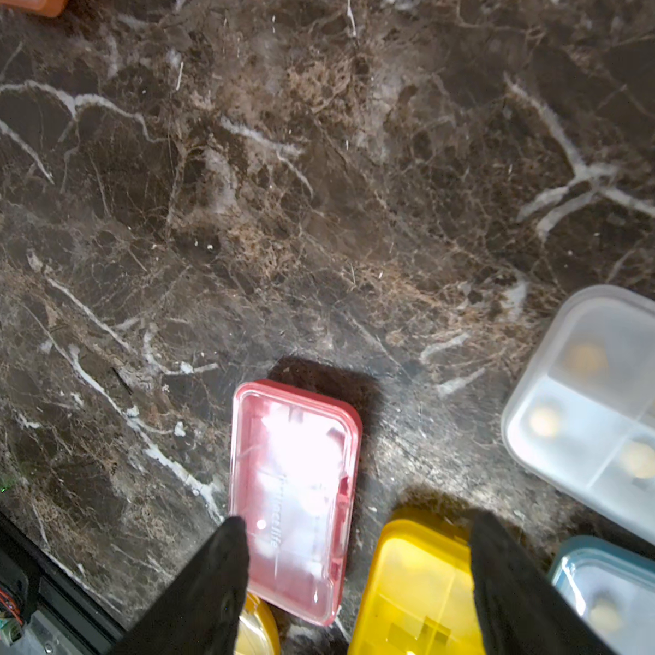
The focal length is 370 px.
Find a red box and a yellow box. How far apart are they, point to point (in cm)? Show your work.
Red box: at (296, 430), depth ≈ 17.0 cm
Yellow box: at (416, 617), depth ≈ 16.7 cm
Difference in the image plane ≈ 9.6 cm
Depth difference = 17.0 − 16.7 = 0.3 cm
Distance = √(difference in the image plane² + depth difference²) = √(9.6² + 0.3²) = 9.6 cm
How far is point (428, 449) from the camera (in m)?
0.174
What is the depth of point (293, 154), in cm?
17.2
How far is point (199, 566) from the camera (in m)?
0.074
